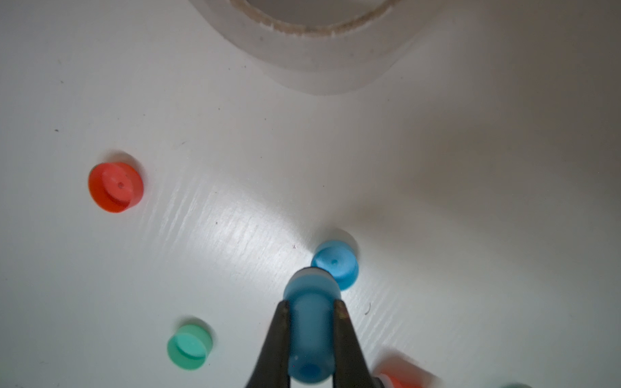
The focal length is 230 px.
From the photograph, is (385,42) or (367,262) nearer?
(385,42)

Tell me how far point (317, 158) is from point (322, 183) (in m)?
0.013

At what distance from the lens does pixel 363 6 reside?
0.106m

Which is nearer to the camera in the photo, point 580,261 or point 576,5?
point 576,5

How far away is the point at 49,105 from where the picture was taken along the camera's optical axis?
0.412ft

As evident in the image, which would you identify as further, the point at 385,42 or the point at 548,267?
the point at 548,267

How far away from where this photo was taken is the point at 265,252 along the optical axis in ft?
0.451

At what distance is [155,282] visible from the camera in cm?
14.7

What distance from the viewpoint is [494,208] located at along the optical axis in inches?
4.89

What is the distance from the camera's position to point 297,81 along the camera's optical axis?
0.378ft

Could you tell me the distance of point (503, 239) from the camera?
5.02 inches

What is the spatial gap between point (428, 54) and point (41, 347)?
11.84 inches

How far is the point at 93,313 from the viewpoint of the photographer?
15.5cm

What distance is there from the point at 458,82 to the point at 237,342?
7.55 inches

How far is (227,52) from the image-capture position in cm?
11.4

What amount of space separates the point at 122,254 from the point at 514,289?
0.237m

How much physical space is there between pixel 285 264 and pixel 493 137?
0.129 m

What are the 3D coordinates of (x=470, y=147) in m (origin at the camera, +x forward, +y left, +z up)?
(0.118, -0.083, 0.023)

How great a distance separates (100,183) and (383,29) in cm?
17.3

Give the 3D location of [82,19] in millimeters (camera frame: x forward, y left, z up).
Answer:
(115, 117, 83)

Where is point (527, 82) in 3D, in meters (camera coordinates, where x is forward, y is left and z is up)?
(0.110, -0.106, 0.051)
